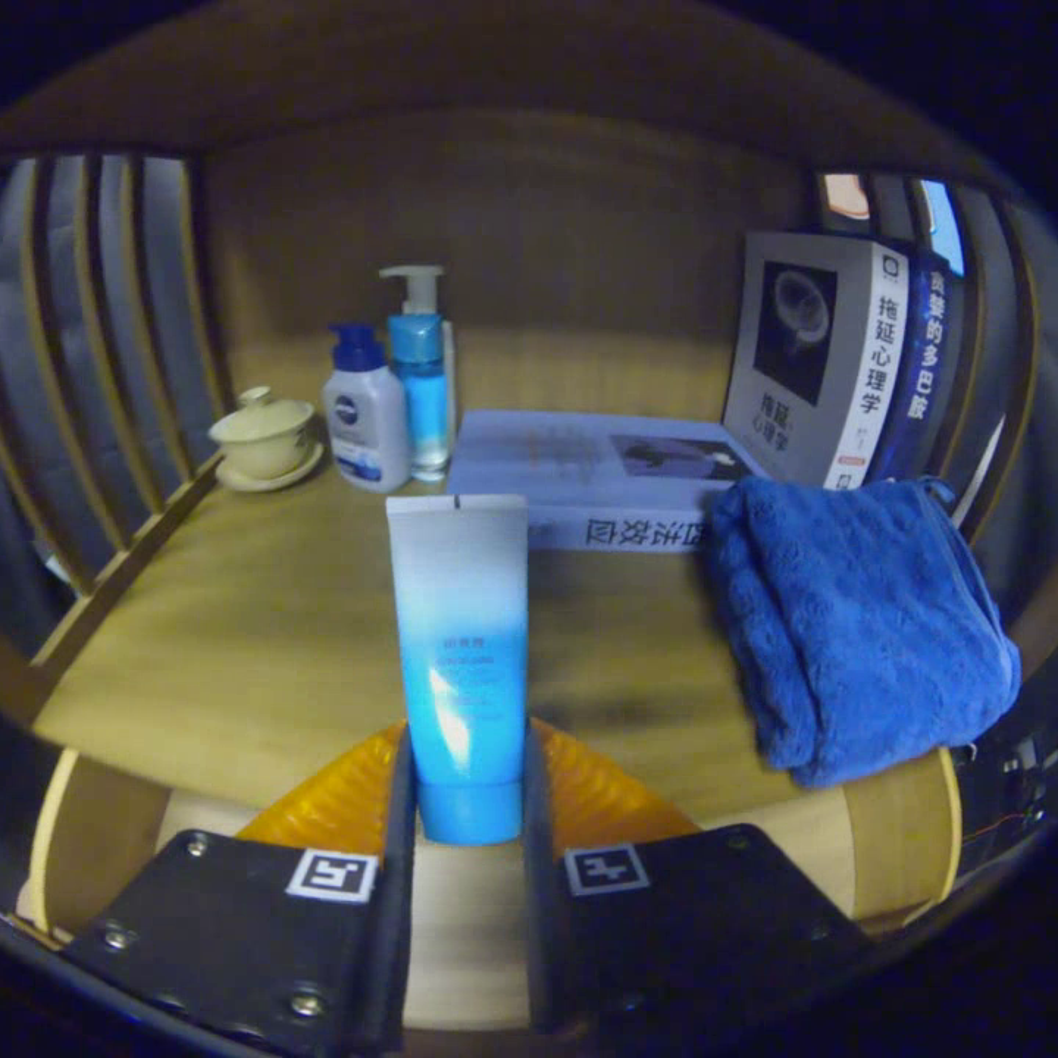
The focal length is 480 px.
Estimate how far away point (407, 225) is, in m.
0.291
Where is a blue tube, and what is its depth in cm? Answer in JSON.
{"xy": [460, 647], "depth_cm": 11.8}
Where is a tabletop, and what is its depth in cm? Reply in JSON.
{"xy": [253, 632], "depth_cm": 23.6}
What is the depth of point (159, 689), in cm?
20.0
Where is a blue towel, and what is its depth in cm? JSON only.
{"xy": [855, 632], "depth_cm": 14.6}
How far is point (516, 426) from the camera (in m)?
0.373
